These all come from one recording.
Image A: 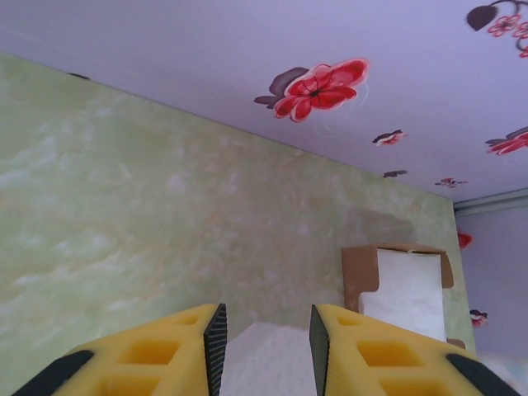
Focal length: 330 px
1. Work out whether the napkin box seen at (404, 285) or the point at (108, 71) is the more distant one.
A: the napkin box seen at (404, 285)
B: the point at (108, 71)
A
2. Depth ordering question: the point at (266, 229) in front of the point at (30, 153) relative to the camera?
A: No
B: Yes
A
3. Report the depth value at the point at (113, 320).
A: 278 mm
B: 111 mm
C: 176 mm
A
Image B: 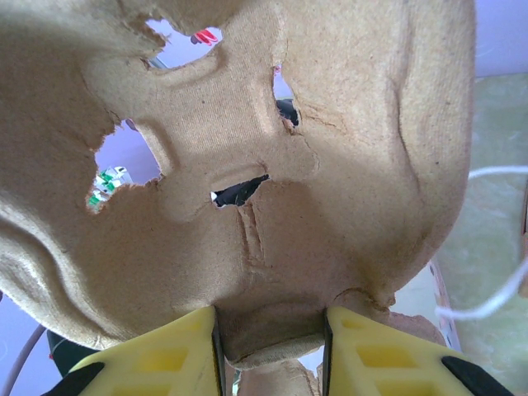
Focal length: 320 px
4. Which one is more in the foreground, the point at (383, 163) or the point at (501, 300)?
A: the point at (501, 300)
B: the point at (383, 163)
B
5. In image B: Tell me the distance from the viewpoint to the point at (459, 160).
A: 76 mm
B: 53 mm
A
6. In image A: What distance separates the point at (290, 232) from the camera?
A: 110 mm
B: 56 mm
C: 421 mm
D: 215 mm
C
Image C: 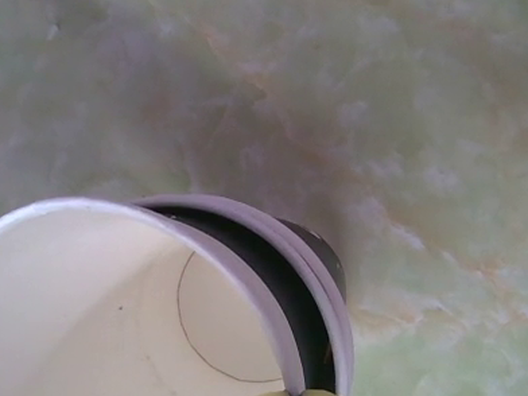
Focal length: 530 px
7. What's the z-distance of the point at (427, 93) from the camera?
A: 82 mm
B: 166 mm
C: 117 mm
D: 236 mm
D
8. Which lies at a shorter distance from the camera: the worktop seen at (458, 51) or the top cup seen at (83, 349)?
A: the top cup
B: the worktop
A
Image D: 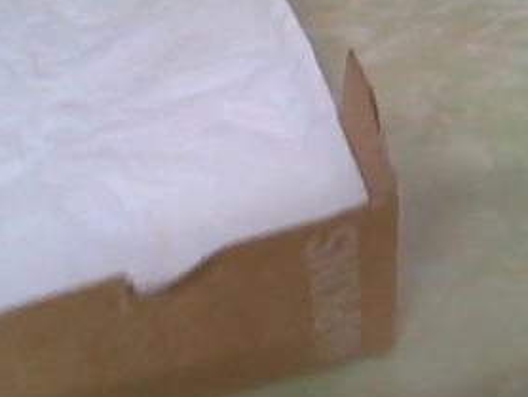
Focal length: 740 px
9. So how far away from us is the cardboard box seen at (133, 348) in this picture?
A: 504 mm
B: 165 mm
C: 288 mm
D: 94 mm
B
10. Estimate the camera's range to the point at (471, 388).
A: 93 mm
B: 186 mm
B
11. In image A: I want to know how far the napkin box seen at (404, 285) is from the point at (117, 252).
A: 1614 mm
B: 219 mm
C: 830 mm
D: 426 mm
D
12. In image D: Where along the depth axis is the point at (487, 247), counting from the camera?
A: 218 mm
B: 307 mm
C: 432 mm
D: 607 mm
A
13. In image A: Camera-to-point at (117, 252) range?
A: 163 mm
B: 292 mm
B
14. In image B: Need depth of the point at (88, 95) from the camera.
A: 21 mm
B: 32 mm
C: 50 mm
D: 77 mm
D
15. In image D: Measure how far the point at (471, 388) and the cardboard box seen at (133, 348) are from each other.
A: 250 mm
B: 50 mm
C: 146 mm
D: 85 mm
D
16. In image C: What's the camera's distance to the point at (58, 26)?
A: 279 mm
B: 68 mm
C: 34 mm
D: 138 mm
A
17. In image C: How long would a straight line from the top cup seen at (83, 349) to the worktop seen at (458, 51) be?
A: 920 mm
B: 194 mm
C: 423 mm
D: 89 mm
B
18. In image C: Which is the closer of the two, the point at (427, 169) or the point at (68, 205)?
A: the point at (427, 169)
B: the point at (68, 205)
B
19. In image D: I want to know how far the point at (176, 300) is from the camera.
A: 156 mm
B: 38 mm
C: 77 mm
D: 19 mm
A
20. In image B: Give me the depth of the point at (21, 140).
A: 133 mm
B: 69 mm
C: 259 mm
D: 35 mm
B
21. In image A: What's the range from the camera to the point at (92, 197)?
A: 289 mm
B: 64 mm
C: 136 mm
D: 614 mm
A
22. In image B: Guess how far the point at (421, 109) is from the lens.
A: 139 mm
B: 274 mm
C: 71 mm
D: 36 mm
C
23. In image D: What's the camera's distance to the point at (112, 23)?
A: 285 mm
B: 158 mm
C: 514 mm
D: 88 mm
A
